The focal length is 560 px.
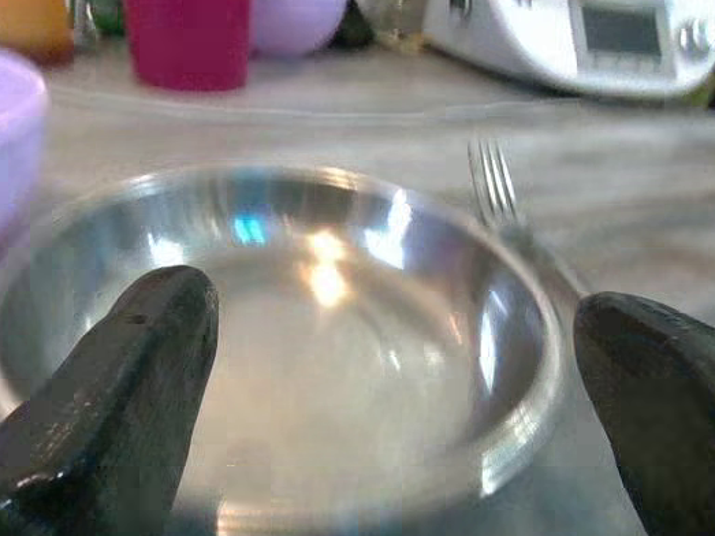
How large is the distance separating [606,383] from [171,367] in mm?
68

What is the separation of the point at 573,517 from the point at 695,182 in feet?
1.087

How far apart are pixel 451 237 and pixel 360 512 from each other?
0.123m

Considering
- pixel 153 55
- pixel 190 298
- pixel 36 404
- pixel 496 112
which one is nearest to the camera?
pixel 36 404

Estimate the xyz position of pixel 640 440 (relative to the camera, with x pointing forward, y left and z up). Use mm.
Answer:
(80, -41, -25)

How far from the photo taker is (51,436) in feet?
0.188

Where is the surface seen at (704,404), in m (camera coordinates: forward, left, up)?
(0.067, -0.043, -0.017)

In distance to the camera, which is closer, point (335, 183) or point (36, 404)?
point (36, 404)

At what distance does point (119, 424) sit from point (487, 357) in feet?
0.464

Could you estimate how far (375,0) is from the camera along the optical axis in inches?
26.15

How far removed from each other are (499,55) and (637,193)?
0.836ft

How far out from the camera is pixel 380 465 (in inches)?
5.93

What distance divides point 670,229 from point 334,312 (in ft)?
0.736

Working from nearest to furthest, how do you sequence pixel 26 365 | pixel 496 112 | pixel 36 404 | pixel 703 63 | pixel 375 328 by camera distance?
pixel 36 404
pixel 26 365
pixel 375 328
pixel 496 112
pixel 703 63

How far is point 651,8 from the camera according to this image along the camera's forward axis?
0.553 meters

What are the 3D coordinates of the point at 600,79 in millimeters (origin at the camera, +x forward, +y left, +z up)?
(528, -233, 180)

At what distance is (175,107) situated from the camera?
370 mm

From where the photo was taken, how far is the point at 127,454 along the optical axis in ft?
0.208

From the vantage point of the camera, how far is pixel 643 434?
0.259 ft

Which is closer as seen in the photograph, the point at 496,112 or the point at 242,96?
the point at 242,96

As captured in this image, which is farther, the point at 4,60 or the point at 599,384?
the point at 4,60

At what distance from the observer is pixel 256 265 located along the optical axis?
209 mm

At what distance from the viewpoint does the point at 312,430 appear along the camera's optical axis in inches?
6.28
